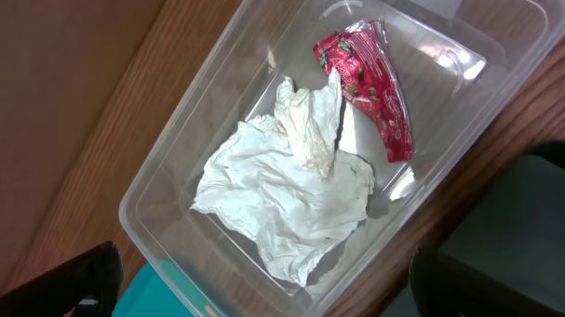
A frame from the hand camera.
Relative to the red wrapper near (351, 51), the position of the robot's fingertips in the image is lower.
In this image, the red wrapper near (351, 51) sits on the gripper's right.
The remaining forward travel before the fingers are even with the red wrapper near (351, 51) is 223 mm.
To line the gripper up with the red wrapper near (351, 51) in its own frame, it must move 36 mm up.
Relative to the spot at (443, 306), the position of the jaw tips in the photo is higher.
